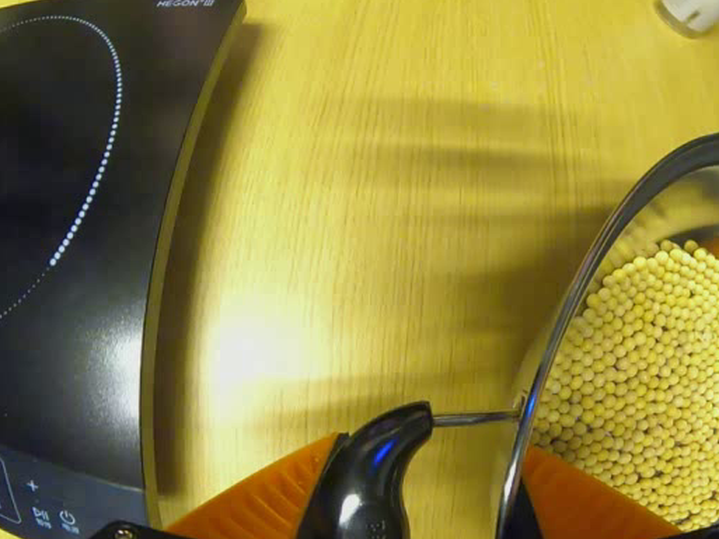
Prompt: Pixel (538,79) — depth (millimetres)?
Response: 208

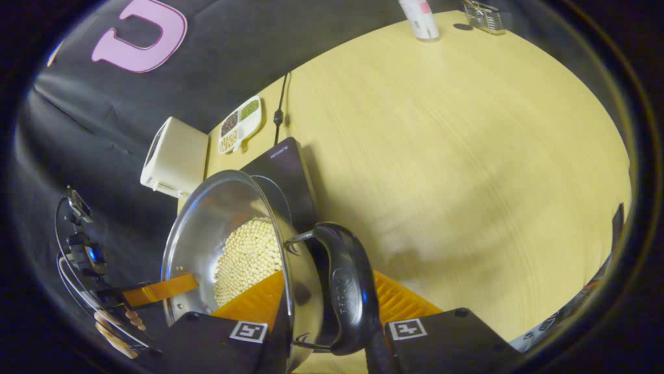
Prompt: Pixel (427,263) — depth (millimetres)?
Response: 216

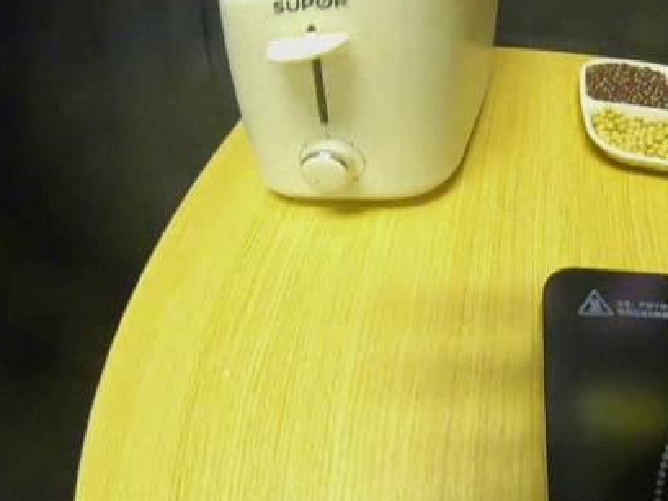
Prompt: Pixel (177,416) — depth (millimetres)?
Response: 232

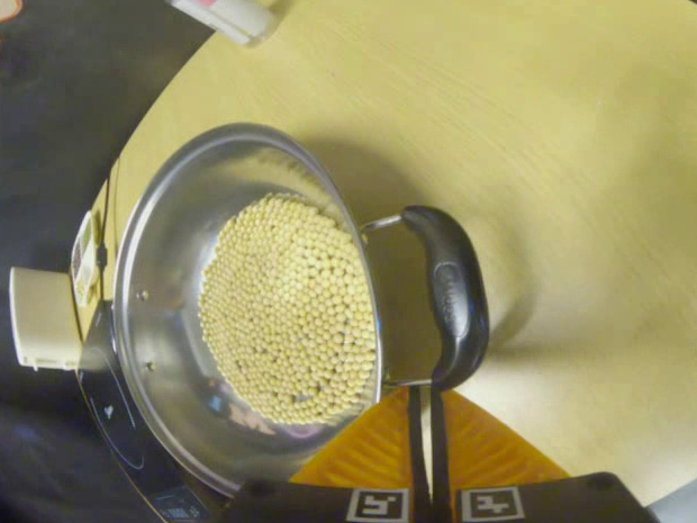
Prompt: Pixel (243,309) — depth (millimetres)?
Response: 275

